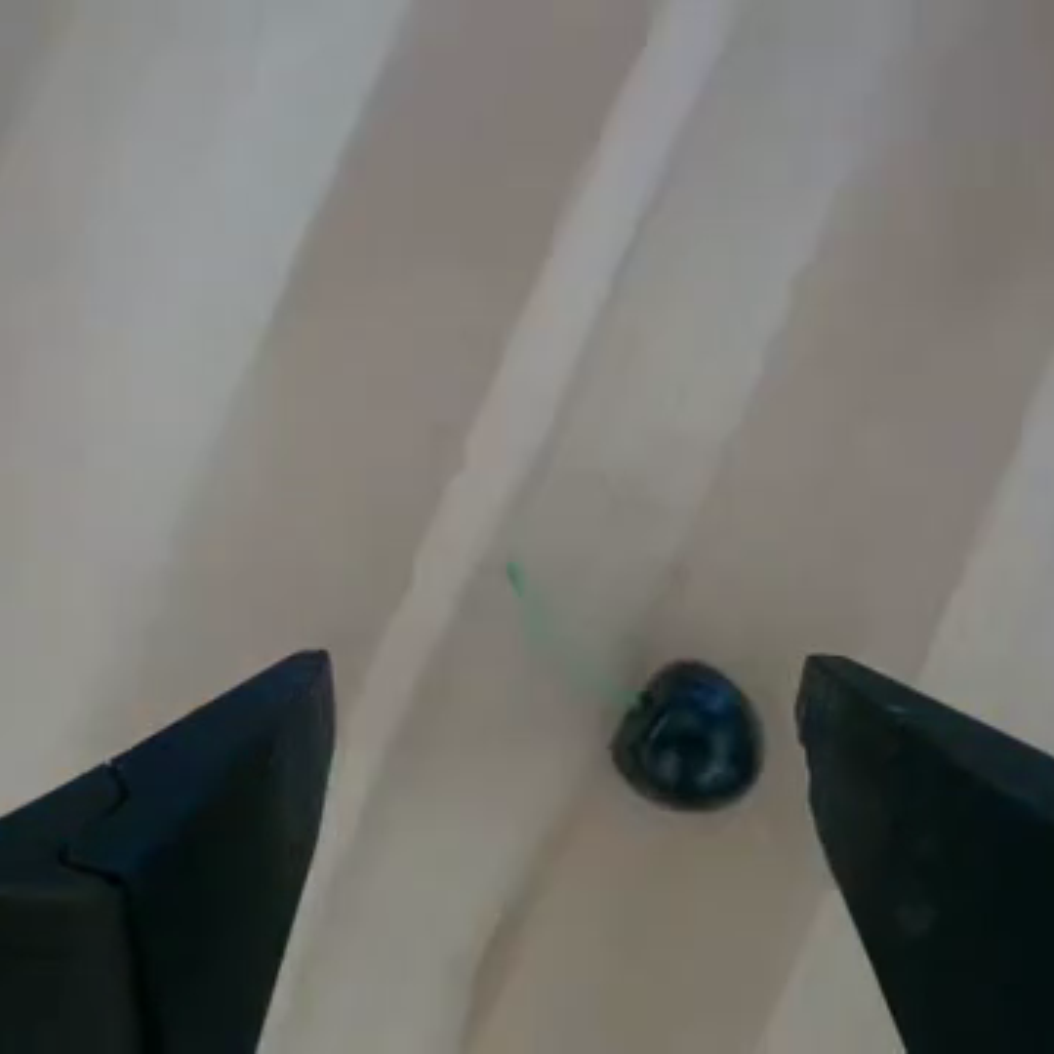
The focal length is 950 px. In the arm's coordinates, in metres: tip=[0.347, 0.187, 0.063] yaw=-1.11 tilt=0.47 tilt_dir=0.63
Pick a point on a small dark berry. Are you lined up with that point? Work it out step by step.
Small dark berry: at (692, 736)
Spot straight below the gripper: (555, 680)
Gap right in the picture ≈ 0.024 m
Gap up in the picture ≈ -0.010 m
Picture right, in the arm's axes = (cos(yaw), sin(yaw)) = (cos(-1.11), sin(-1.11)) = (0.445, -0.896)
Picture up, in the arm's axes = (-sin(yaw), cos(yaw)) = (0.896, 0.445)
Move = gap right × picture right + gap up × picture up = 0.024 × (0.445, -0.896) + (-0.010) × (0.896, 0.445) = (0.002, -0.026) m
New position = tip + move = (0.347, 0.187) + (0.002, -0.026) = (0.349, 0.161) m
Distance to move = √(0.002² + (-0.026)²) = 0.026 m
Lined up (within 0.02 m)? 0.026 ≥ 0.02, so no
